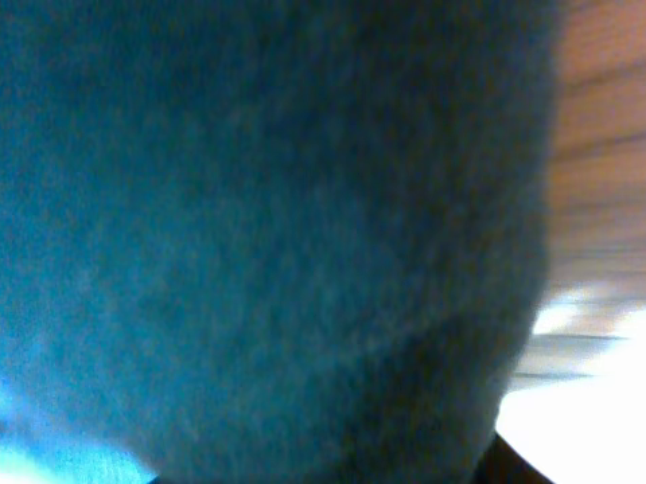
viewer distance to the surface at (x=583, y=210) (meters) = 0.065
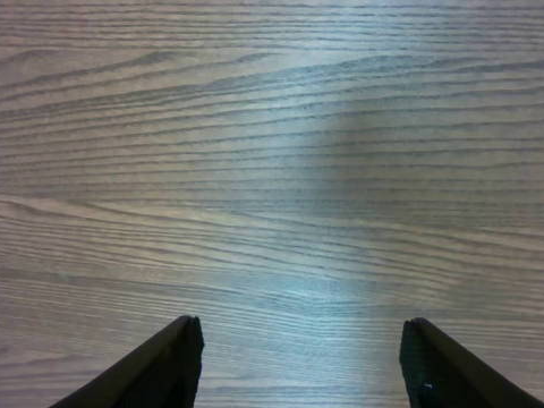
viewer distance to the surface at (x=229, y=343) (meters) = 0.340
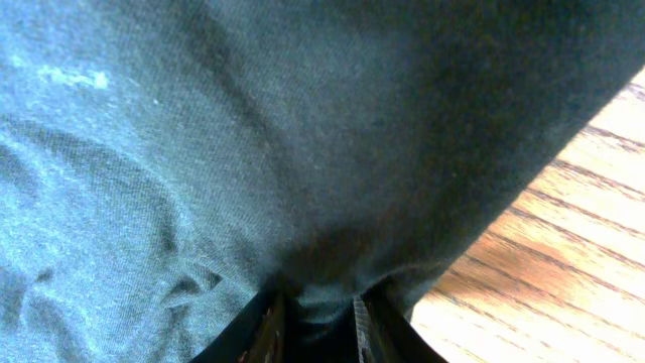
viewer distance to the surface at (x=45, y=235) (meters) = 0.103
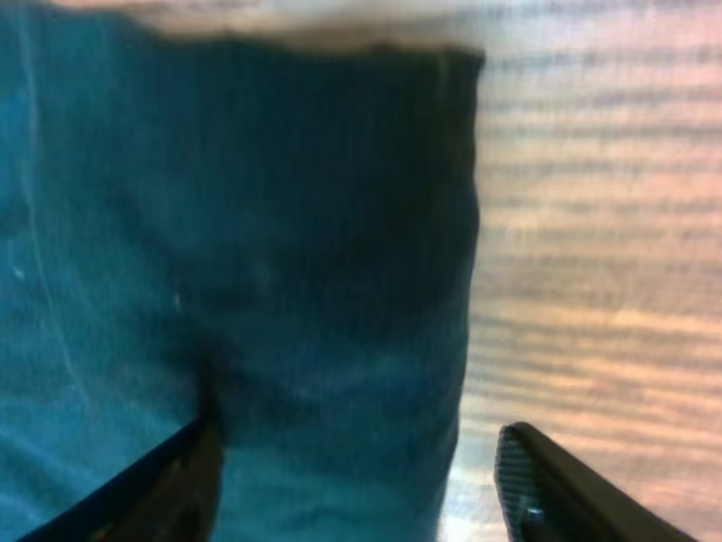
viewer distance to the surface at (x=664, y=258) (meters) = 0.134
